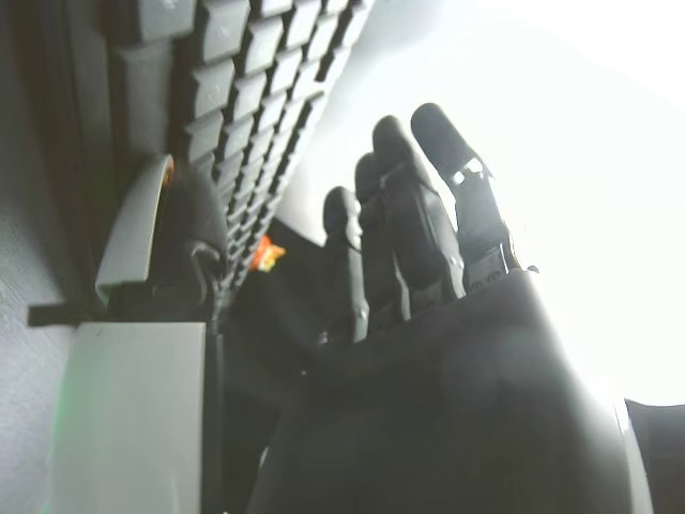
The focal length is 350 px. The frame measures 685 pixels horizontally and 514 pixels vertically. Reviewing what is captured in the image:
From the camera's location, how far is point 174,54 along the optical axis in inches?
3.35

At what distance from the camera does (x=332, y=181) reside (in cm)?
51.6

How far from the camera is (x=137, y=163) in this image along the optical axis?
10.2cm
